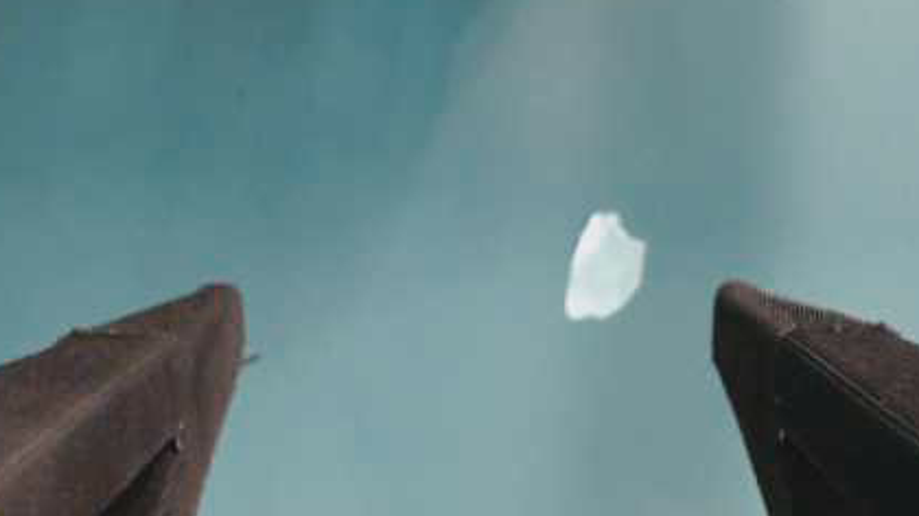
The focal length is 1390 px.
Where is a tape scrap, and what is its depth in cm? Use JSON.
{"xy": [605, 265], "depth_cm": 23.9}
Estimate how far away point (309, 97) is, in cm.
23.8
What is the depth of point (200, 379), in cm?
14.7
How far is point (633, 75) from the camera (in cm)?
24.1
